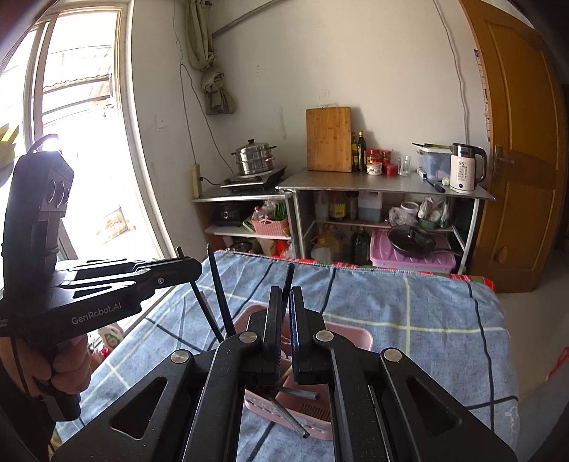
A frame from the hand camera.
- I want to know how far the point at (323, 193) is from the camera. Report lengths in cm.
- 140.6 cm
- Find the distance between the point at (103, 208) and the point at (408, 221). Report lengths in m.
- 4.159 m
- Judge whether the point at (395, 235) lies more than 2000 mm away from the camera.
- Nope
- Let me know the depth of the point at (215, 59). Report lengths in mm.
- 1227 mm
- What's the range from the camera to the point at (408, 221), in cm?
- 120.3 cm
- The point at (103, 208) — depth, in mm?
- 2763 mm
